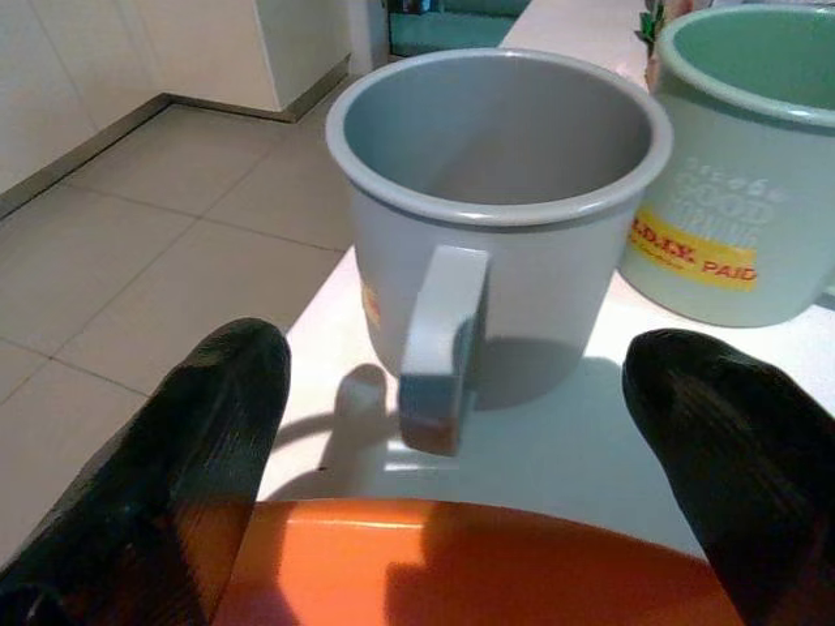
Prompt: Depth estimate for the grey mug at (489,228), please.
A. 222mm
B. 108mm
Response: B. 108mm

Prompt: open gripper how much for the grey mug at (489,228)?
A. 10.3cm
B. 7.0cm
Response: B. 7.0cm

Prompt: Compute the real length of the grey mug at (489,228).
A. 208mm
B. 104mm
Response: B. 104mm

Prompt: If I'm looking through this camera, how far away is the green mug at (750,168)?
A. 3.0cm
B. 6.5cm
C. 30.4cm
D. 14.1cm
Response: D. 14.1cm

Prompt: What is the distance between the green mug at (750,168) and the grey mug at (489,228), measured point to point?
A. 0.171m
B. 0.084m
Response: B. 0.084m

